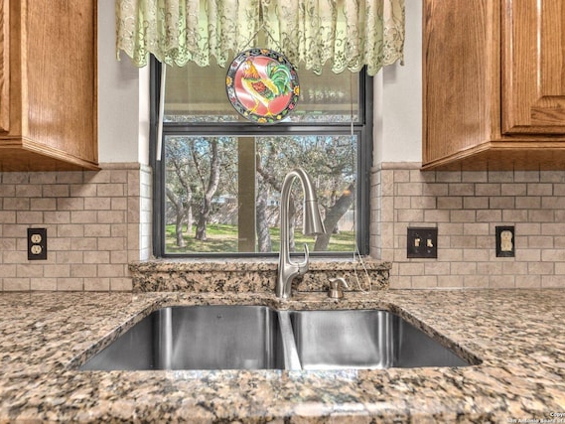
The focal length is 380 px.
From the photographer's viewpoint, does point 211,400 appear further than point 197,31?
No

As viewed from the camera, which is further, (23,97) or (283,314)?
(283,314)

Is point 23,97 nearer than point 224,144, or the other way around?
point 23,97

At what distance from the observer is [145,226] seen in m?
1.39

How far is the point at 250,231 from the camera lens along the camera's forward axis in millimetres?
1526

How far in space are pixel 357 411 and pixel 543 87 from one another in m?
0.91

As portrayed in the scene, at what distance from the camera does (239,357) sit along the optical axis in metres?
1.24

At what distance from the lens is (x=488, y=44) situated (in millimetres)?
977

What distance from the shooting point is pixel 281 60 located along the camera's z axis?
1474mm

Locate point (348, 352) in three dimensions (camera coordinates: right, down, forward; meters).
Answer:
(0.21, 0.45, 1.21)

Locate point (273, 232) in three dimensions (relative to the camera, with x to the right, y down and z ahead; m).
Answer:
(-0.04, 0.09, 1.53)

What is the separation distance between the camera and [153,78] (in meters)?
1.48

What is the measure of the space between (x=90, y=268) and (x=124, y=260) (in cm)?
12

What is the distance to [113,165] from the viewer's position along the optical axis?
1.33 m

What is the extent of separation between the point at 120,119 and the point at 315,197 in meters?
0.77

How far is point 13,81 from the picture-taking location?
3.00 feet

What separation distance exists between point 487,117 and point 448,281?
2.03ft

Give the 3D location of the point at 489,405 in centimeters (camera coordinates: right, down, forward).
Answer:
(29, 27, 53)

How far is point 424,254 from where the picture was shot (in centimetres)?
136

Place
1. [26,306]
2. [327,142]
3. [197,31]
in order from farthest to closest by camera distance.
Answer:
[327,142]
[197,31]
[26,306]

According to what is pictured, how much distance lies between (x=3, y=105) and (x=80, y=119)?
1.05ft

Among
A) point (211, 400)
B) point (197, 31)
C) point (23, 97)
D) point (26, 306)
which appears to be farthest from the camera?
point (197, 31)

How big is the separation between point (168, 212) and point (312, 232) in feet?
2.28
